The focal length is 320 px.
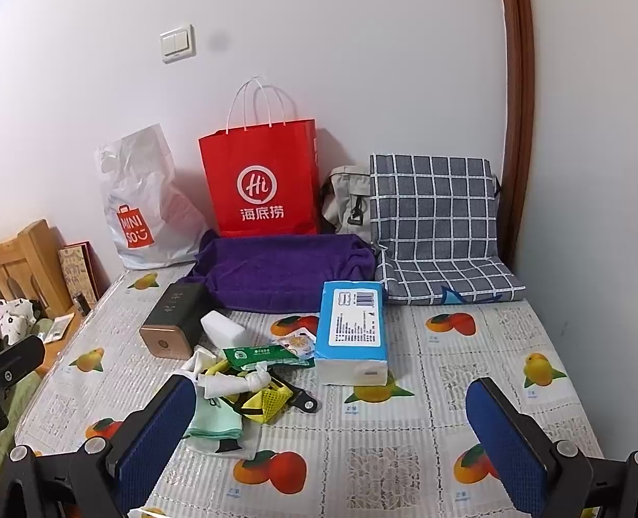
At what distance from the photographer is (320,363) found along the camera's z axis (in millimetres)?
372

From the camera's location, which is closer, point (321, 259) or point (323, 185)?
point (321, 259)

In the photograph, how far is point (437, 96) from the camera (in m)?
0.64

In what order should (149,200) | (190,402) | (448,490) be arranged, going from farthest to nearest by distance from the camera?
1. (149,200)
2. (448,490)
3. (190,402)

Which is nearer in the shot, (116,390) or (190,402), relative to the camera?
(190,402)

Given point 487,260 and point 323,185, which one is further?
point 323,185

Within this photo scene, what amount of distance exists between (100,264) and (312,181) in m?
0.81

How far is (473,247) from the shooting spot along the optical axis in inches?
23.71

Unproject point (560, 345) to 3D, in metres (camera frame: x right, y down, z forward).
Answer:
(0.521, 0.175, 0.525)

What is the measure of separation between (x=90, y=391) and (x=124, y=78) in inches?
29.46

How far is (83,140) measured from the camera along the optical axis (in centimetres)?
70.8

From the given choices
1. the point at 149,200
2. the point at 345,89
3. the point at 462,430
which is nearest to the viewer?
the point at 462,430

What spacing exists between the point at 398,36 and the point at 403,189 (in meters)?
0.38

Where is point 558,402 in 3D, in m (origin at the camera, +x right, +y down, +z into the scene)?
(0.324, 0.187, 0.309)

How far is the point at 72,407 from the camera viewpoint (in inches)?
13.91

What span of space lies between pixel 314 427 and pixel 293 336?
15.3 cm

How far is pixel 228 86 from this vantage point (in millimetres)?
655

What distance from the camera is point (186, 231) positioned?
66.9 centimetres

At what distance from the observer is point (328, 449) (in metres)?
0.32

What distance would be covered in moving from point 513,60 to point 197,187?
2.801 ft

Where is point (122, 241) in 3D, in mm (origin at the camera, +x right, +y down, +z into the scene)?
(-463, -51, 651)

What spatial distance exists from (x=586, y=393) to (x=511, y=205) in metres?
0.49

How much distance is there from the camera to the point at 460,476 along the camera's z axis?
0.26 m
